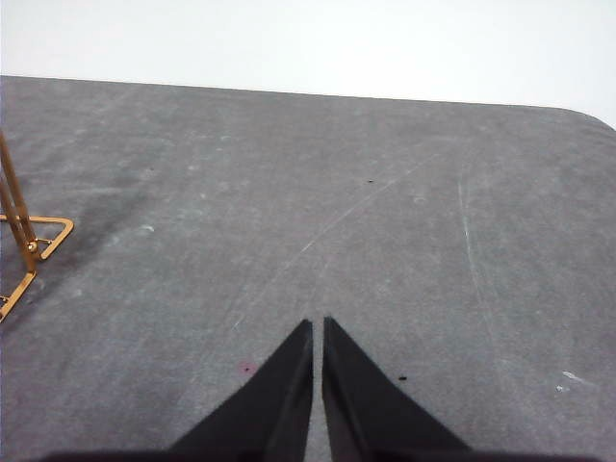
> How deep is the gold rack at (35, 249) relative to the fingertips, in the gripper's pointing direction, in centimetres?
17.0
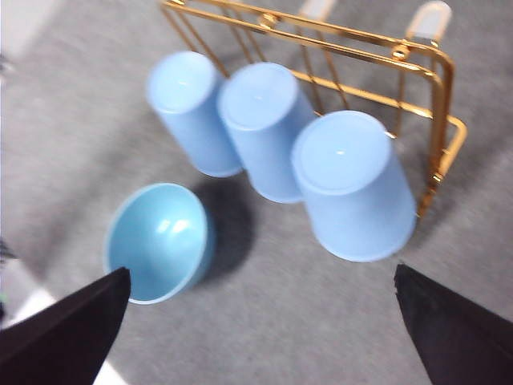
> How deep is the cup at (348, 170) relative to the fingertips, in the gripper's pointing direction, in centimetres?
9.2
